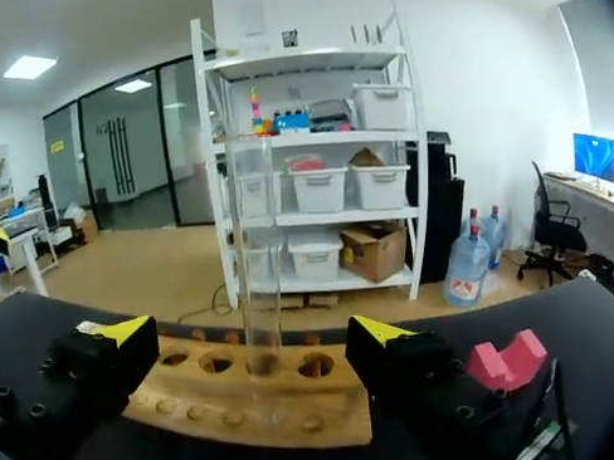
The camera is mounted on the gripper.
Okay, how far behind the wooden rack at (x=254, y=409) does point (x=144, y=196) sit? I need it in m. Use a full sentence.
The additional distance from the camera to point (x=144, y=196), beyond the wooden rack at (x=254, y=409), is 3.02 m.
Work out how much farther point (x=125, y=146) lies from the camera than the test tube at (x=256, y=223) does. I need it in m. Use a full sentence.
Subtracting the depth of the test tube at (x=256, y=223) from that of point (x=125, y=146) gives 2.84 m.
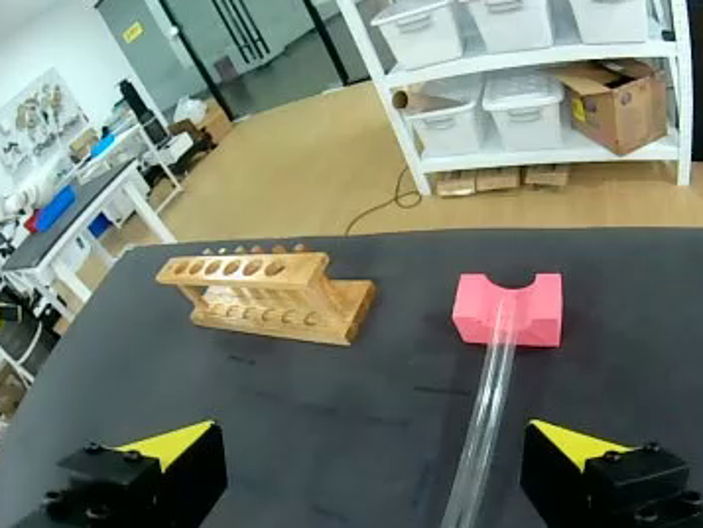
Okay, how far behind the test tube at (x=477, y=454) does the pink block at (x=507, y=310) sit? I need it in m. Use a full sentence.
The additional distance from the camera to the pink block at (x=507, y=310), beyond the test tube at (x=477, y=454), is 0.04 m.
